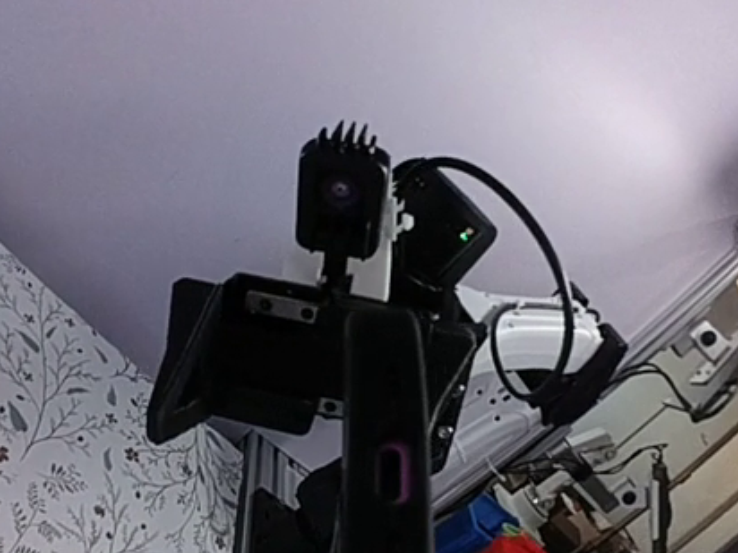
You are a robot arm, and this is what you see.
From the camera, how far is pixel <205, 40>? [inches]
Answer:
25.1 in
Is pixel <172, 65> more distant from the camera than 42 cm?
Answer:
yes
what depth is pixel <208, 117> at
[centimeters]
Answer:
66.6 cm
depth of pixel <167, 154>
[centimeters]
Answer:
67.3 cm
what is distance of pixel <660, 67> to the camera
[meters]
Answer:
0.701 m
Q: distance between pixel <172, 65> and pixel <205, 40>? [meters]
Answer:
0.046 m
